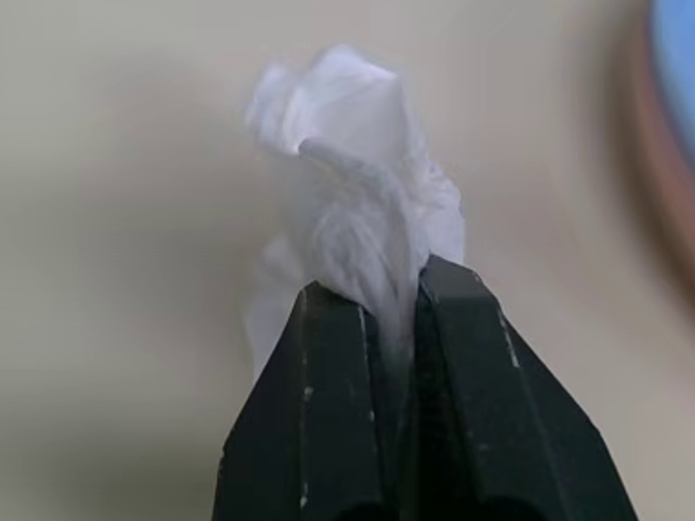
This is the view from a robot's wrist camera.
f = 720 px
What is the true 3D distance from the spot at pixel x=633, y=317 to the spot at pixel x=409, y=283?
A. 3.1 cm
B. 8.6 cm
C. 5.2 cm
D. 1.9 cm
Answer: B.
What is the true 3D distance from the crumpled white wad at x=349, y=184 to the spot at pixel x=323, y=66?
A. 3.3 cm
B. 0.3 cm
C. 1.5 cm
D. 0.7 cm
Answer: A.
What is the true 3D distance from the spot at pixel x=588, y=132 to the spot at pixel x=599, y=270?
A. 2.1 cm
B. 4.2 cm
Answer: B.
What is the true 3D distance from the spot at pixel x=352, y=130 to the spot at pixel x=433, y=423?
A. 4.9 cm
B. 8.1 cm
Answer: A.
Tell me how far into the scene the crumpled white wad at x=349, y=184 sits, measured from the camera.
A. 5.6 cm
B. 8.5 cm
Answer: B.
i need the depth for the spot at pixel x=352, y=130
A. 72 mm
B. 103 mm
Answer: B.
